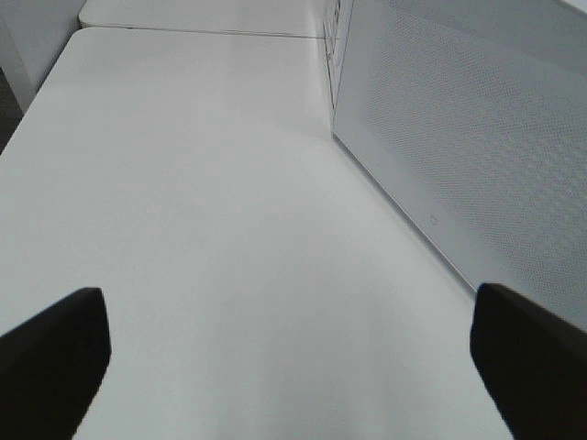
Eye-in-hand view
<question>Depth of the point at <231, 176> from the viewer? Use cm.</question>
<answer>approximately 50.7 centimetres</answer>
<question>The point at <546, 203> — depth? Use cm.</question>
<answer>approximately 31.6 centimetres</answer>
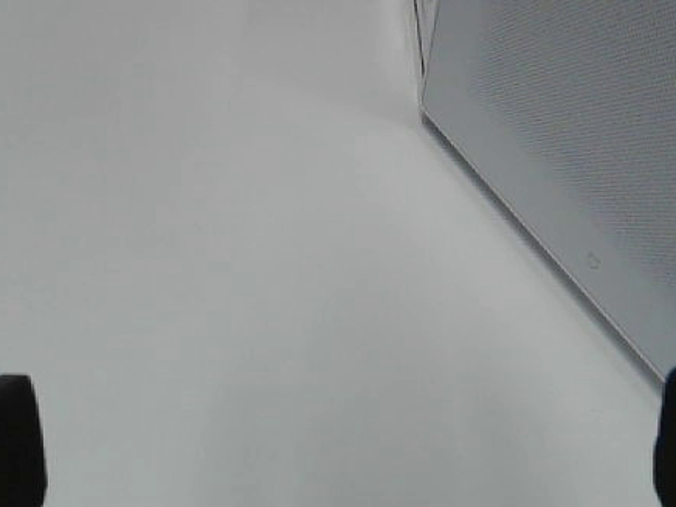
<question>Depth of the point at <220, 149> from the viewer? Use cm.</question>
<answer>approximately 52.9 centimetres</answer>
<question>The point at <469, 403> — depth? Use cm.</question>
<answer>approximately 40.9 centimetres</answer>
